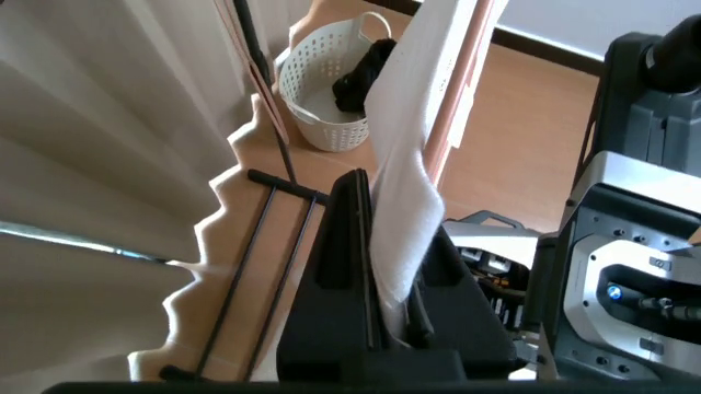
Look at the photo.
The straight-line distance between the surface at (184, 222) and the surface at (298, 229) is 41 cm.
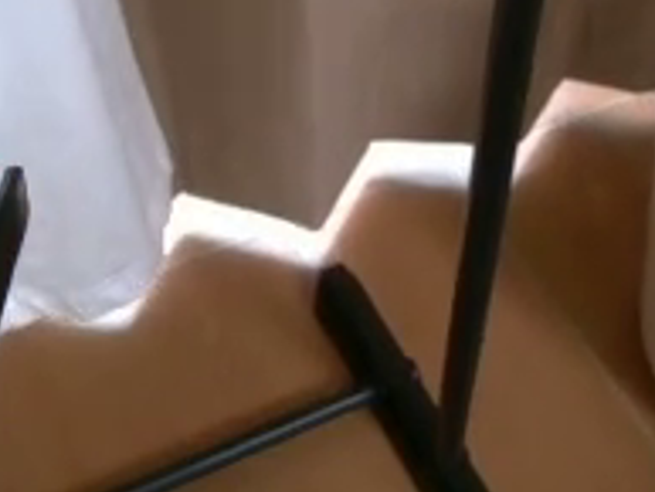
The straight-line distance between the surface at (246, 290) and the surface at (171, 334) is 8 cm.
